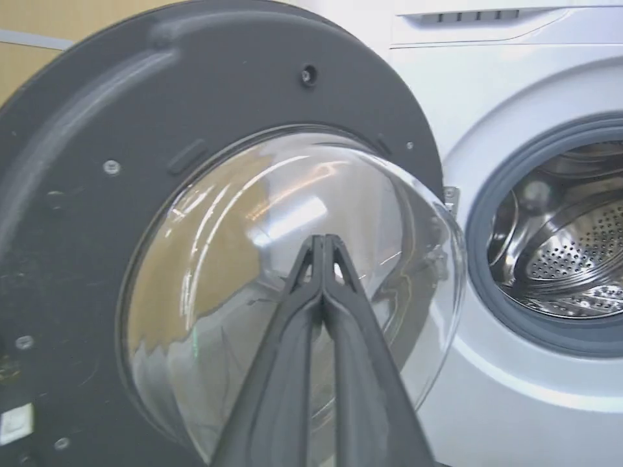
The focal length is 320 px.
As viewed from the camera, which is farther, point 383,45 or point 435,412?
point 435,412

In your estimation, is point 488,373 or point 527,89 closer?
point 527,89

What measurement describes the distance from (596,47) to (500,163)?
6.40 inches

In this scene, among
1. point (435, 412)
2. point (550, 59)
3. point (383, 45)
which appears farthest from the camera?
point (435, 412)

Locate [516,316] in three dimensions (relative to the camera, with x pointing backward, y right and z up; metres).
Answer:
(-0.460, 0.310, -0.127)

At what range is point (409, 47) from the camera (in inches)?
15.83

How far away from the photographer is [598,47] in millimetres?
318

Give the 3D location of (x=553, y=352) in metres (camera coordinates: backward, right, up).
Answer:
(-0.450, 0.363, -0.181)

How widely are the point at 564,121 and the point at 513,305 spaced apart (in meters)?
0.27

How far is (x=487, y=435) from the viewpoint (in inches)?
20.55

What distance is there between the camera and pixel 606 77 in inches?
12.99

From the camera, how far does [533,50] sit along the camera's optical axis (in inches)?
13.65

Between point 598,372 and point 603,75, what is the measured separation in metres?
0.41

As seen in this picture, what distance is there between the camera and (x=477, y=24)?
36.4 cm

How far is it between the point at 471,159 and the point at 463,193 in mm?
48

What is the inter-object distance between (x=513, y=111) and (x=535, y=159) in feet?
0.23

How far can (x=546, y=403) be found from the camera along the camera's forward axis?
0.46 m

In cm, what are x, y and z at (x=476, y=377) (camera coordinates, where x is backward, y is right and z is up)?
(-49.7, 26.6, -23.4)

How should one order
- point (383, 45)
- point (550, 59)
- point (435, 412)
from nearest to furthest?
point (550, 59)
point (383, 45)
point (435, 412)

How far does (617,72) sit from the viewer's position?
32.4cm

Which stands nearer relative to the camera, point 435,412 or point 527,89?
point 527,89

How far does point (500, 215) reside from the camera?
0.44 m

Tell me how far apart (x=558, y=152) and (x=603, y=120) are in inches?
2.29
